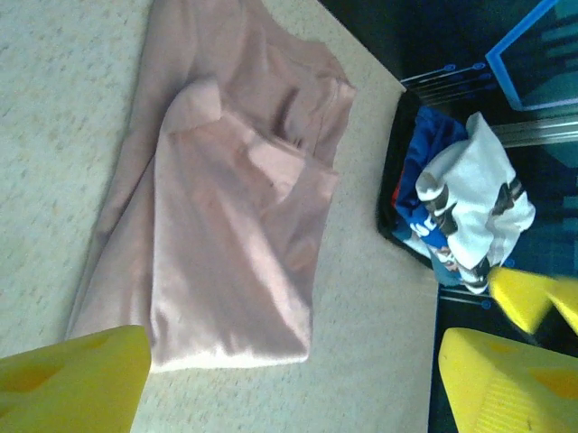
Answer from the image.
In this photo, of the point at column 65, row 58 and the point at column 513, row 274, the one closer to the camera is the point at column 65, row 58.
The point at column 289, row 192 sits 0.367 meters from the camera.
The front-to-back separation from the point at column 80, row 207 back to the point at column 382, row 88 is 0.325 meters.
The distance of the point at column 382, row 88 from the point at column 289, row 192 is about 0.318 meters.
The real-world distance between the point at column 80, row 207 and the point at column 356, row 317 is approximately 0.402 meters.
